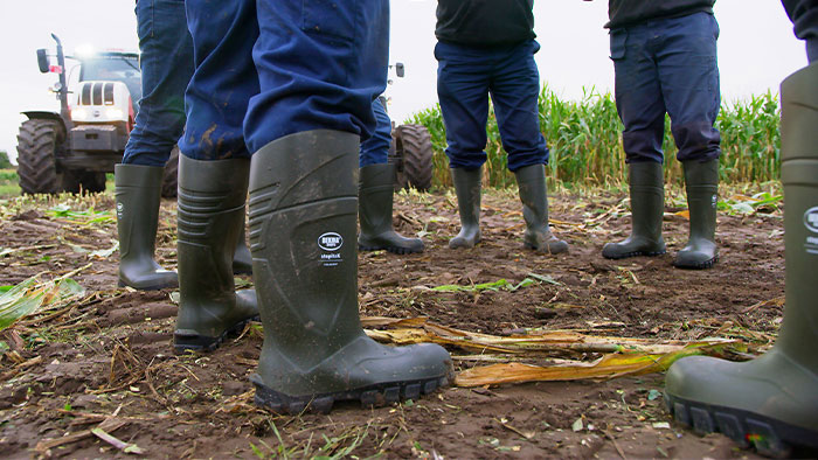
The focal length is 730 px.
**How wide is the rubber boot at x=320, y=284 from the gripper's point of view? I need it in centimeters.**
around 14.2 cm

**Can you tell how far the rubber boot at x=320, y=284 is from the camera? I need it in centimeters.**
around 104.0 cm

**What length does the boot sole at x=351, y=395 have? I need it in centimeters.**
around 27.7 cm

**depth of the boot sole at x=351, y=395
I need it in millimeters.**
around 1048 mm

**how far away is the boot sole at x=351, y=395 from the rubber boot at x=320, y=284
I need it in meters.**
around 0.166 m

